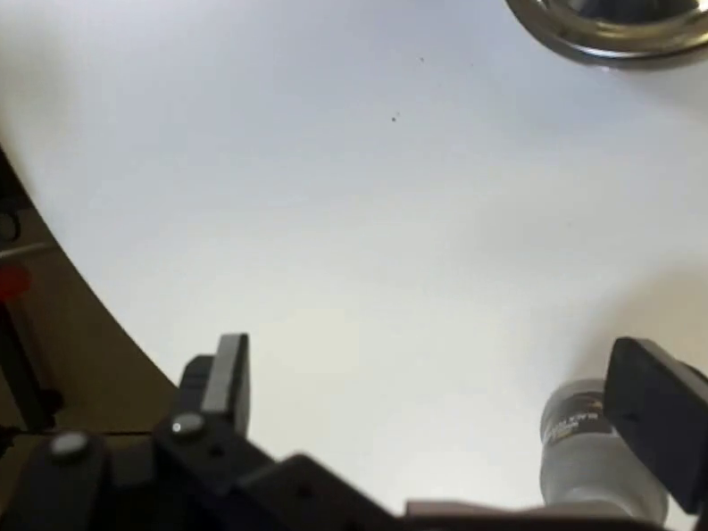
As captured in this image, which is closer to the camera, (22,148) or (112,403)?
(22,148)

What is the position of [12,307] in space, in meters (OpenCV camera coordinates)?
(-0.852, 0.104, 1.571)

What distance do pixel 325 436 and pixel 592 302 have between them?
0.14 meters

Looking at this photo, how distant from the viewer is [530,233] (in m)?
0.27

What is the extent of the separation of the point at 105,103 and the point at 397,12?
15.9 cm

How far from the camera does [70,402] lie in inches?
62.14

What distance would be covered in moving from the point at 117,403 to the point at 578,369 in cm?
143.6

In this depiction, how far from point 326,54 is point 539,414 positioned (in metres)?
0.18

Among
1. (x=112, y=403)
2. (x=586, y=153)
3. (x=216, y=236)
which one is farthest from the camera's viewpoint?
(x=112, y=403)

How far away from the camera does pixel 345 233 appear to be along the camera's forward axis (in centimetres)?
29.9

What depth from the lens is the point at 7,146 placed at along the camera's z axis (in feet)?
1.20

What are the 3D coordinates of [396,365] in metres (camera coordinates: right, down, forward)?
(0.019, 0.047, 0.305)

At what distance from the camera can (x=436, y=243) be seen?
0.936ft

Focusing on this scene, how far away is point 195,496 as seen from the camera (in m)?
0.10

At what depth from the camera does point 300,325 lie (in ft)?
1.05

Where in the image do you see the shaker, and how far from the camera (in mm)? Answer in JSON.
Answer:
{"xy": [587, 466], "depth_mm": 211}

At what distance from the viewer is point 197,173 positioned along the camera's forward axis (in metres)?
0.32

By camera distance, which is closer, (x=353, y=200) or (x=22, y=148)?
(x=353, y=200)
